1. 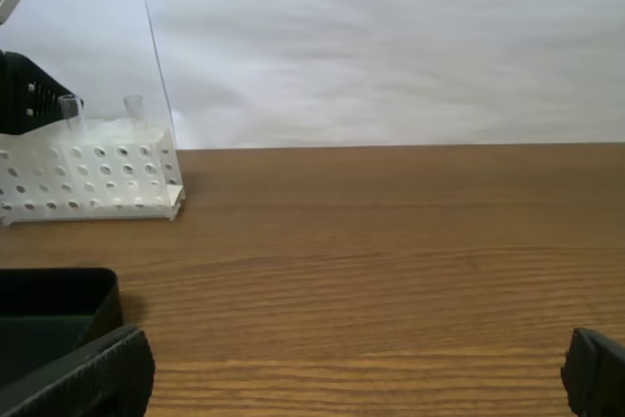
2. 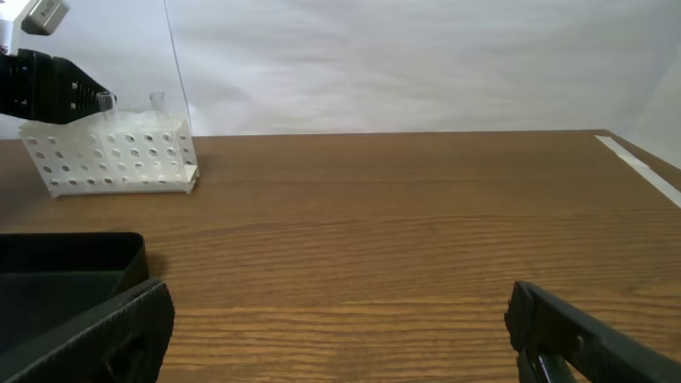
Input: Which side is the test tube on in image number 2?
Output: Left.
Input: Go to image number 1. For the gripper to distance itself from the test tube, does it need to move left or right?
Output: Right.
